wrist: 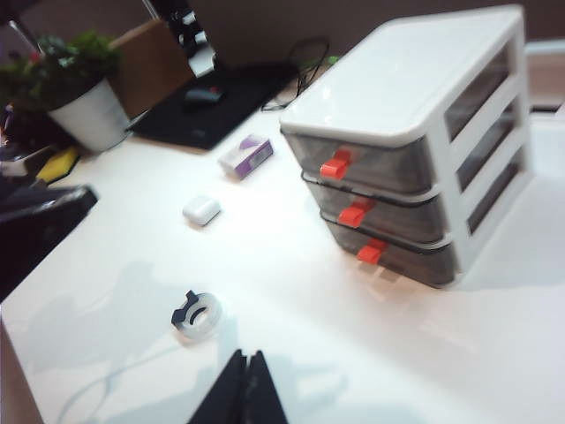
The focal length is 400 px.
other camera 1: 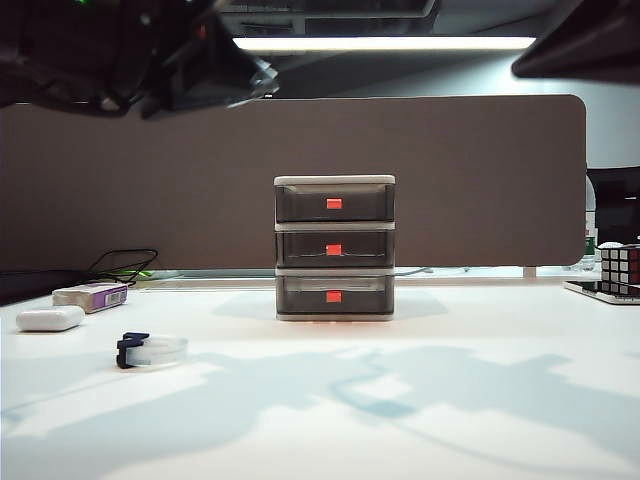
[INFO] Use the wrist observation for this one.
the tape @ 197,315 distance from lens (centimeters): 42.6
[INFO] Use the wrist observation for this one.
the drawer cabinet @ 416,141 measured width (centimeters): 20.7
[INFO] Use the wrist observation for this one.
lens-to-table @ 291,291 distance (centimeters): 40.2
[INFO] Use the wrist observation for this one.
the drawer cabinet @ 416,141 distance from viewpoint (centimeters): 25.1
